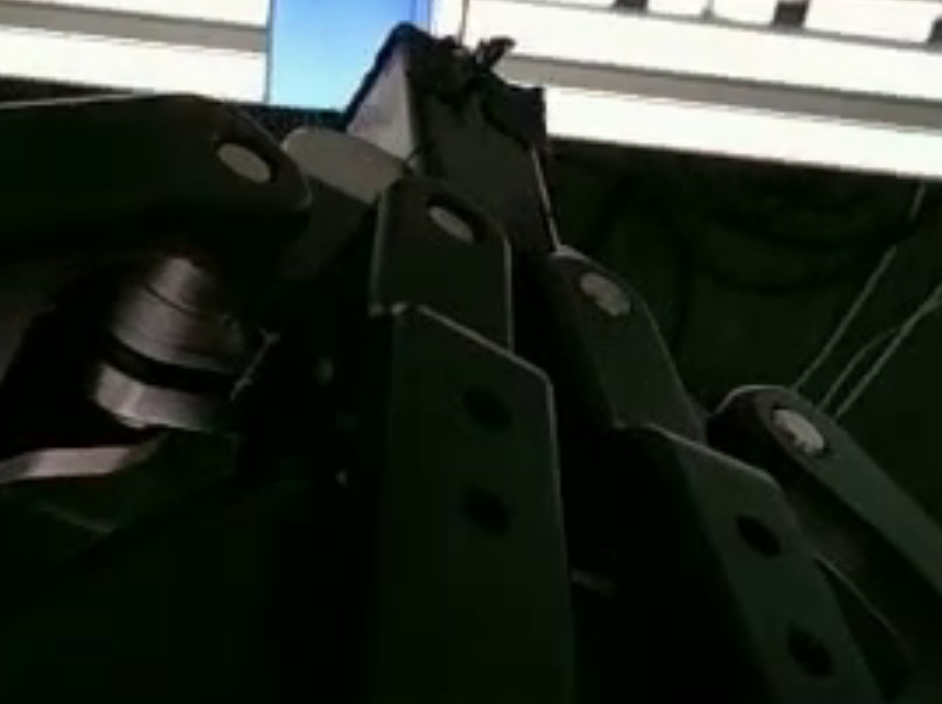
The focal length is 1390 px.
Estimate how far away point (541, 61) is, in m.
0.352
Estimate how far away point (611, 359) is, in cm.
11.8
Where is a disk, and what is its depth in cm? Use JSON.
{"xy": [344, 12], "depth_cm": 17.6}
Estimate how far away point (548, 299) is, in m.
0.125
